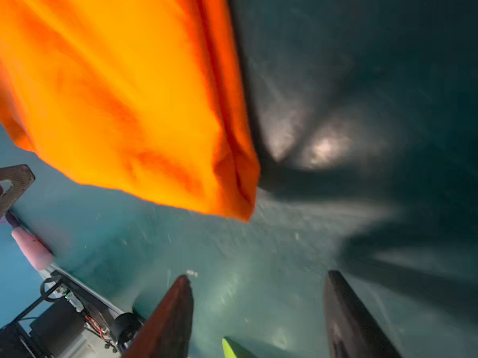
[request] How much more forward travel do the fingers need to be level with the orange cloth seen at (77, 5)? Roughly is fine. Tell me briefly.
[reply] About 46 mm along the axis.
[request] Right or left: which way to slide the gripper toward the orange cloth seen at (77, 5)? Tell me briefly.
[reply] Left.
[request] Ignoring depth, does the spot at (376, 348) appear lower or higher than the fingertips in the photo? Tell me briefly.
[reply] The spot at (376, 348) is lower in the photo.
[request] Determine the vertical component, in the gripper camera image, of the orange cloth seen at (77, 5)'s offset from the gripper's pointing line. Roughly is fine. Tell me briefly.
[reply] Offset is 84 mm up.
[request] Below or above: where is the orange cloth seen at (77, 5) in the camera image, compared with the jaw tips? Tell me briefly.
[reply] The orange cloth seen at (77, 5) appears above the jaw tips in the camera image.
